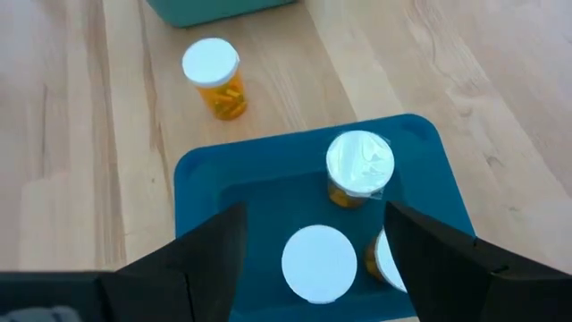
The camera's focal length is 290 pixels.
Q1. To drag the bottle at 211,61 away from the white cap at 318,255, should I pull it leftward in the picture? Return JSON.
A1. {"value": "yes"}

Q2. To line the white cap at 318,255 up vertically with the bottle at 211,61 in the picture, must the white cap at 318,255 slide to the right? Return JSON.
A2. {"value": "no"}

